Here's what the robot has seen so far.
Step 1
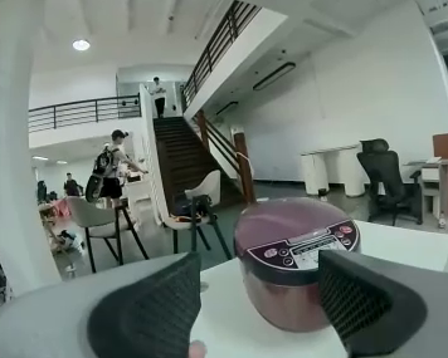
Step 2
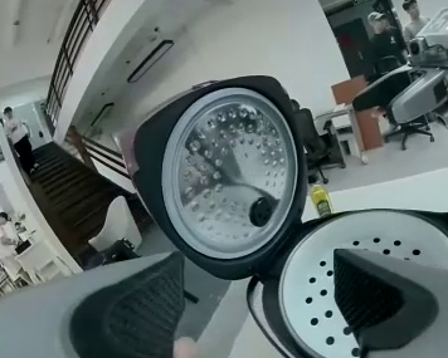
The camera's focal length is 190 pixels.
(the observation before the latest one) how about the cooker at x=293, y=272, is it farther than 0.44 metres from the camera No.
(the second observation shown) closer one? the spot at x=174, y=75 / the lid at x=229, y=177 The lid at x=229, y=177.
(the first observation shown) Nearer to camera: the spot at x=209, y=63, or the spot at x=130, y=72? The spot at x=209, y=63.
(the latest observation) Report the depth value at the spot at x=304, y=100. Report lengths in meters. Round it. 2.3 metres.
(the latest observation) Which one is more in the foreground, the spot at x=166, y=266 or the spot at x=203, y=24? The spot at x=166, y=266.
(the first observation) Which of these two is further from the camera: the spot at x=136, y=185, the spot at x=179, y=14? The spot at x=179, y=14.
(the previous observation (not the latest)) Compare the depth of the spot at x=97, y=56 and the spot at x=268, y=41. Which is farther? The spot at x=97, y=56.
